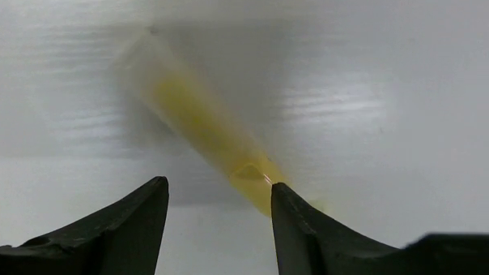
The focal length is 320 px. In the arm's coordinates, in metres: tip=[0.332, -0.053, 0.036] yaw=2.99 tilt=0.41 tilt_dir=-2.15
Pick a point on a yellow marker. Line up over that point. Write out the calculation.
Yellow marker: pixel (164, 83)
Going straight down, the gripper lands at: (213, 166)
Error right in the image ≈ -0.020 m
Error up in the image ≈ 0.044 m
Image right, in the arm's axes = (cos(yaw), sin(yaw)) = (cos(2.99), sin(2.99)) = (-0.989, 0.151)
Image up, in the arm's axes = (-sin(yaw), cos(yaw)) = (-0.151, -0.989)
Move = error right · image right + error up · image up = -0.020 · (-0.989, 0.151) + 0.044 · (-0.151, -0.989) = (0.013, -0.047) m
Goal = tip + move = (0.332, -0.053) + (0.013, -0.047) = (0.345, -0.100) m
Length of the move = √(0.013² + (-0.047)²) = 0.049 m
Lined up before moving (within 0.02 m)? 0.049 ≥ 0.02, so no
